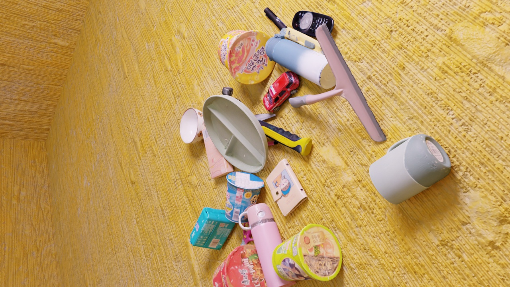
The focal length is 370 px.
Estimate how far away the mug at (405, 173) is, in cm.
62.2
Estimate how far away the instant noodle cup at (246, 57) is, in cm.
96.1
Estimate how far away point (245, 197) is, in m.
0.896
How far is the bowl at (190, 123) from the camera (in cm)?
117.1
